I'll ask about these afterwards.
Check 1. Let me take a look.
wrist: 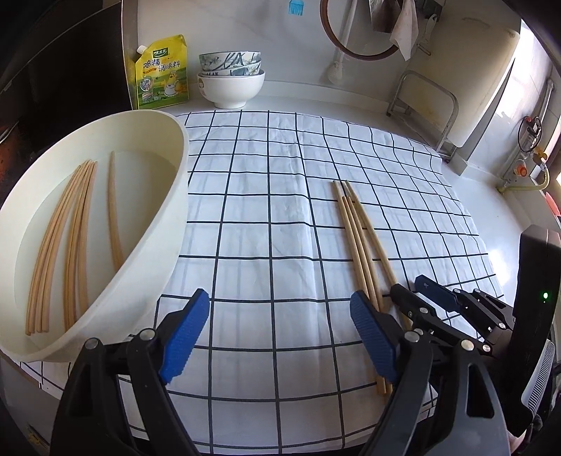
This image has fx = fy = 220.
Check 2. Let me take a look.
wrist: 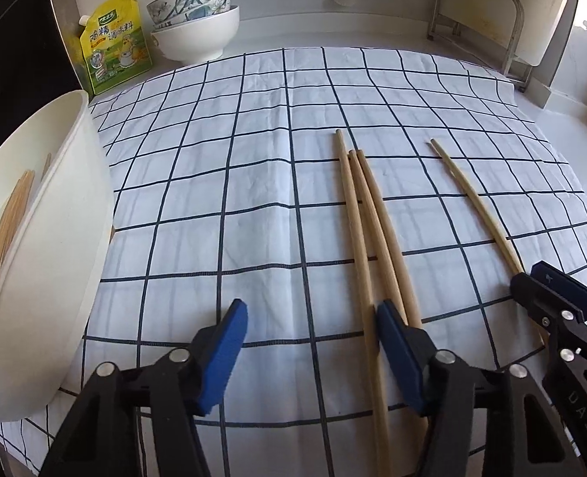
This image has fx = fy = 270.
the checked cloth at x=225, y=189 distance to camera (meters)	0.168
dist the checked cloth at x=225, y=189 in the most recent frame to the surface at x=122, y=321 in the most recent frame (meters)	0.105
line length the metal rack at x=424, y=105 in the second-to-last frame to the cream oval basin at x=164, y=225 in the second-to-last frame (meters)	0.577
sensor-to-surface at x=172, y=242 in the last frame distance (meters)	0.150
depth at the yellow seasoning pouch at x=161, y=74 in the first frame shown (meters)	0.318
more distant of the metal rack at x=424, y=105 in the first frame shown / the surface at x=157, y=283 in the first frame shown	metal rack at x=424, y=105 in the first frame shown
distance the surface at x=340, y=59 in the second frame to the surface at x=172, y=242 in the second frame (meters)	0.265
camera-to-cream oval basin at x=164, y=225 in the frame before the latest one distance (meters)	0.109
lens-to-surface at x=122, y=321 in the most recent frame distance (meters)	0.125
